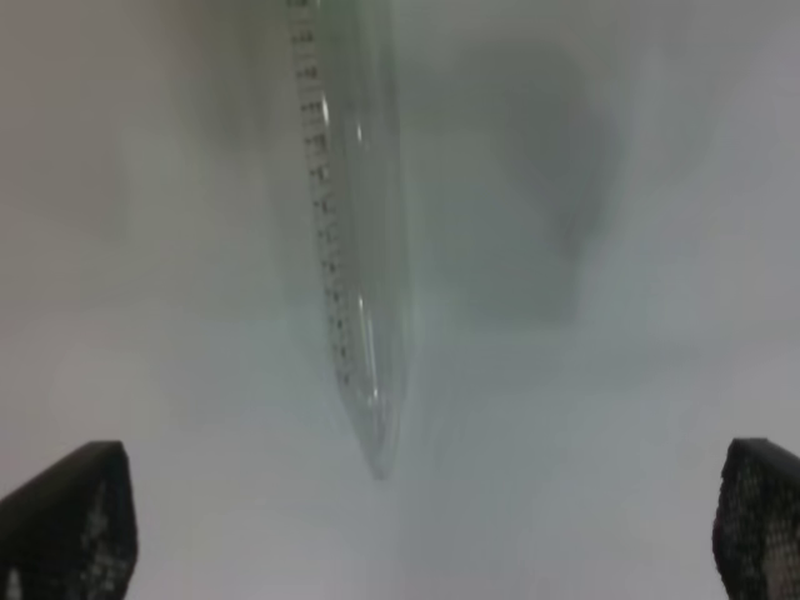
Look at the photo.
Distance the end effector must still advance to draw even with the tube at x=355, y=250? Approx. 0.059 m
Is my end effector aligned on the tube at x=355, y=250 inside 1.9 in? Yes
